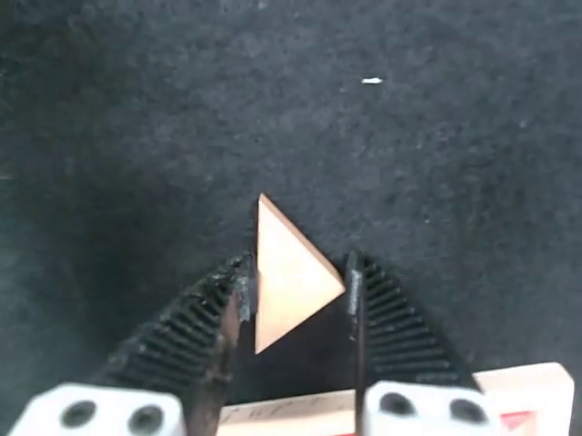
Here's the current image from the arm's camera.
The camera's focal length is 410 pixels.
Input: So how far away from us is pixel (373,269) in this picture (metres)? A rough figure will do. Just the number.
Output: 0.12
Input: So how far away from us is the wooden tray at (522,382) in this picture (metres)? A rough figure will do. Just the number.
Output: 0.14
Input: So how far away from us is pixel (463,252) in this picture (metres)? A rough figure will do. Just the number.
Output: 0.13
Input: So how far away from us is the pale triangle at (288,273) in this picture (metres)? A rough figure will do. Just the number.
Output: 0.13
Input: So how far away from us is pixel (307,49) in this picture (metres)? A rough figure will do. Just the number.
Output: 0.11
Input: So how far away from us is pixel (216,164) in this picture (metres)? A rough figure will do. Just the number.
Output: 0.12
